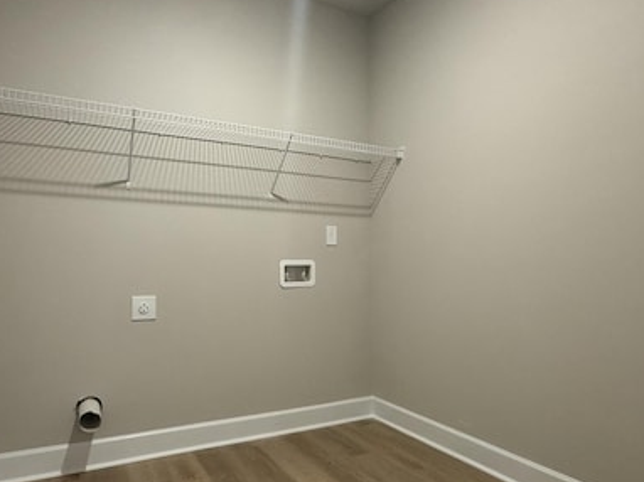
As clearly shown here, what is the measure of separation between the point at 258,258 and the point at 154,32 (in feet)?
4.08

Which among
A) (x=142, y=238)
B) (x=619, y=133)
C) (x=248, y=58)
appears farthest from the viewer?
(x=248, y=58)

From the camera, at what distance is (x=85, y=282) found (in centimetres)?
179

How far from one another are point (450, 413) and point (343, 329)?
29.4 inches

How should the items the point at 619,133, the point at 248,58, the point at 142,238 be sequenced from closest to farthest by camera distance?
the point at 619,133
the point at 142,238
the point at 248,58

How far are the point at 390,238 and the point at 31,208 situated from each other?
1.88 m

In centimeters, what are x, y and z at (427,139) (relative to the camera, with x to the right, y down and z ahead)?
(54, -53, 234)

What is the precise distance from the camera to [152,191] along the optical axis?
1.98m

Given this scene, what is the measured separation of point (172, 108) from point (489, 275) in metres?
1.73

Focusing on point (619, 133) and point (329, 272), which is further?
point (329, 272)

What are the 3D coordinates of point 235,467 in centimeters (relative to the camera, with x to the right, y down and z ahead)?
(-41, 106, 182)

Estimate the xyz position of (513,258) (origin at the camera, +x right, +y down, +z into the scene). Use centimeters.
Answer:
(81, 9, 192)

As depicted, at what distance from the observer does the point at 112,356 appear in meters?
1.83

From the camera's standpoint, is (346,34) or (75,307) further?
(346,34)

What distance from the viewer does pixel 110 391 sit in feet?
5.93

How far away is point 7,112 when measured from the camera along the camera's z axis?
165 cm

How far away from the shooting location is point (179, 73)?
6.87ft

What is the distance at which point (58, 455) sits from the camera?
166 centimetres

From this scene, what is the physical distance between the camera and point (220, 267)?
2.14 meters

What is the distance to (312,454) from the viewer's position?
2010 millimetres

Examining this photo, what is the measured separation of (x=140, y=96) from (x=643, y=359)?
2.30m

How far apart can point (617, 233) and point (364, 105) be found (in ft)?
5.29

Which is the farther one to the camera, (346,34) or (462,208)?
(346,34)
